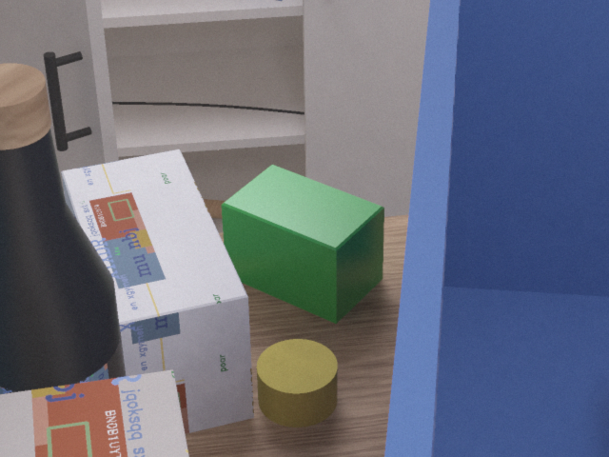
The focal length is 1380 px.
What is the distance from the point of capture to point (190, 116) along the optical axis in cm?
176.5

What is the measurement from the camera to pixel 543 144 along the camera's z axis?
686 mm

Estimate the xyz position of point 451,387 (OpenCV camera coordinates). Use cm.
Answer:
(7.3, 7.9, 68.2)

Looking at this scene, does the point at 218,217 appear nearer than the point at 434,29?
No

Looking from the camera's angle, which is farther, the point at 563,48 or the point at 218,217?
the point at 218,217

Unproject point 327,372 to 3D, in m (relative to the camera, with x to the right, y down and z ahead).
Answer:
(0.011, 0.069, 0.664)

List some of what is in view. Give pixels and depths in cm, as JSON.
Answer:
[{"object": "cylinder", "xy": [297, 383], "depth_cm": 65.9}, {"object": "box", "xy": [169, 282], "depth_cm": 63.4}]

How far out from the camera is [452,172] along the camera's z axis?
0.703m

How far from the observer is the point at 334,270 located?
705 millimetres

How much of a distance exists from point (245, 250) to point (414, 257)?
332mm

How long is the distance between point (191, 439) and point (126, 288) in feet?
0.275

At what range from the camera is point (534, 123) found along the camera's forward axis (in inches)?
26.76

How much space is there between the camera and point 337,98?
5.521ft

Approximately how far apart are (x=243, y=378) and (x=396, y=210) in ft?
3.782

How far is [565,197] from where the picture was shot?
70.3 centimetres

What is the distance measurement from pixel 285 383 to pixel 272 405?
0.013m

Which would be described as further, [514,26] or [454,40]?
[514,26]

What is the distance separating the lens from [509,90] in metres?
0.671
